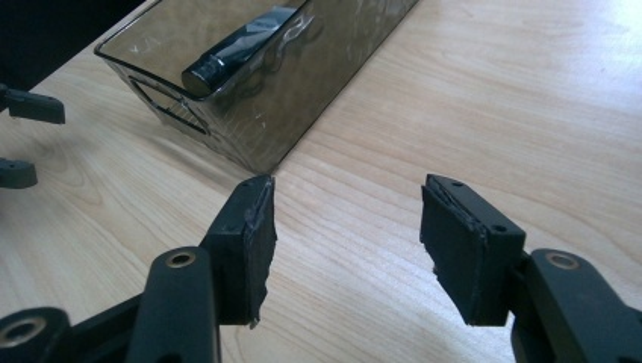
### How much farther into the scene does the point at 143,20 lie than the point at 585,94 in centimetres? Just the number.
6.8

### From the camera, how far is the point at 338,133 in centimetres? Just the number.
23.2

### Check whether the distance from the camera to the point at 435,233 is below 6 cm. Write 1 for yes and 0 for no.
0

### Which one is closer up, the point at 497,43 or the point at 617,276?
point at 617,276

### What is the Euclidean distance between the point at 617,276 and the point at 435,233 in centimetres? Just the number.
11.3

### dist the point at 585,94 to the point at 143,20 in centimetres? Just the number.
31.7

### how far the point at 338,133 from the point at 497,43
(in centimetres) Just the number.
13.4

